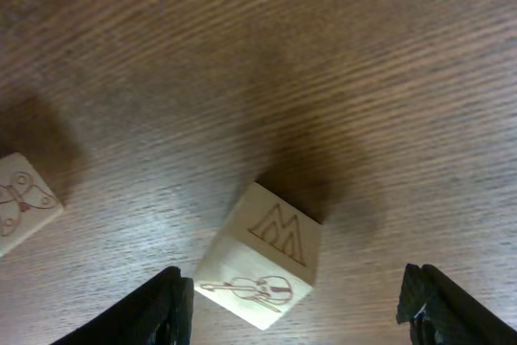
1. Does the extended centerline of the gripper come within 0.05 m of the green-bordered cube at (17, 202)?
No
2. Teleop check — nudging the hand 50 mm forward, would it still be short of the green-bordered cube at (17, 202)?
No
